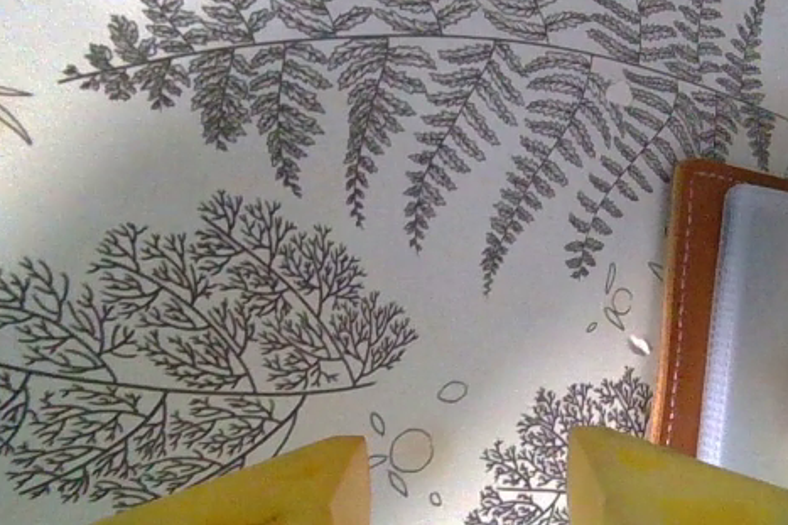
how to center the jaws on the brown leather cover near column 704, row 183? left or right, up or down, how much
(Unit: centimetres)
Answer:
5.5 centimeters to the right, 1.4 centimeters up.
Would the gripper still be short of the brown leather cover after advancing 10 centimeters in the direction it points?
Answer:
No.
